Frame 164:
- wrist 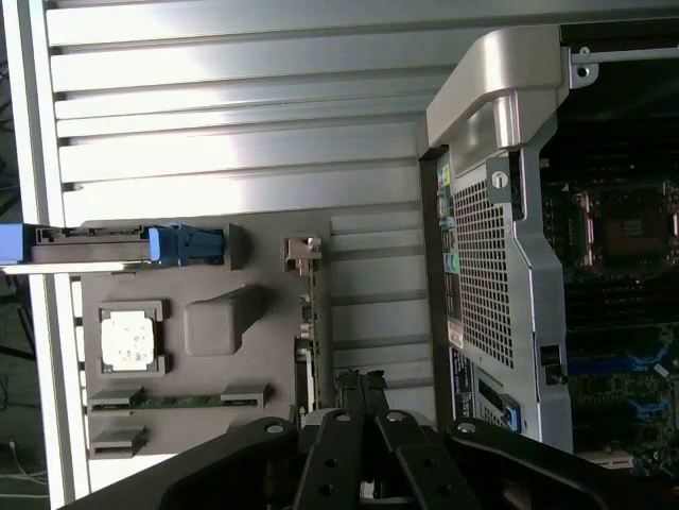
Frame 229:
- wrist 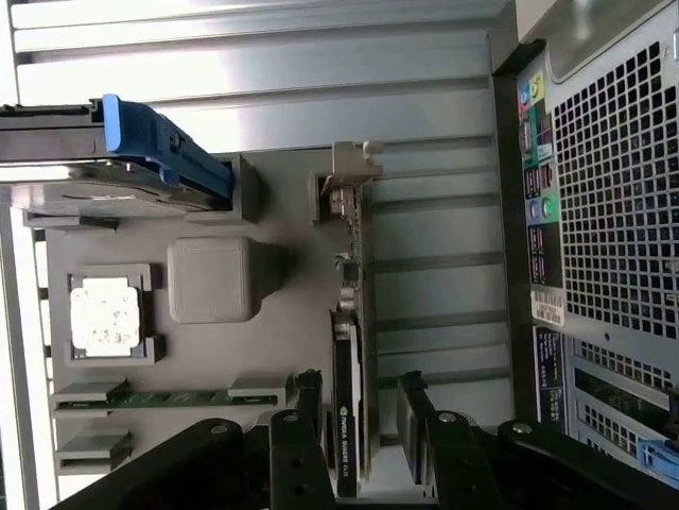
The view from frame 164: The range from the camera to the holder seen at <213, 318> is 22.3 cm.
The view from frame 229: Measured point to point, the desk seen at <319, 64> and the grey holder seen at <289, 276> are 14.3 cm apart.
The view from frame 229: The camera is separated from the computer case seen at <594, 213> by 19.8 cm.
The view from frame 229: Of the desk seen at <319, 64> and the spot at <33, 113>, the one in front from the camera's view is the spot at <33, 113>.
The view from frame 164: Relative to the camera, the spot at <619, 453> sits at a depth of 35.5 cm.
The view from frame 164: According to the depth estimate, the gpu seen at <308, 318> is 29.4 cm from the camera.
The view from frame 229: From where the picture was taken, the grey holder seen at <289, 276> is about 27.6 cm away.
